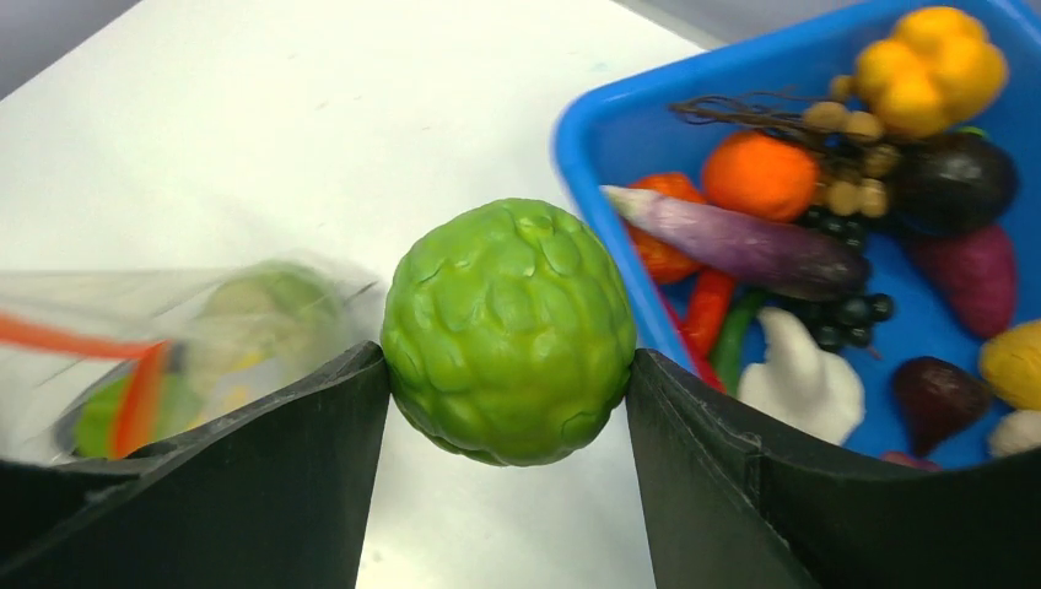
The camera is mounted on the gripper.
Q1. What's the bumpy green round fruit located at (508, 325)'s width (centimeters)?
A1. 6.2 centimeters

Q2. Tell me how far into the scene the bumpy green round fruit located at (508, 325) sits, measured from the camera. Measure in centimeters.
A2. 11.8 centimeters

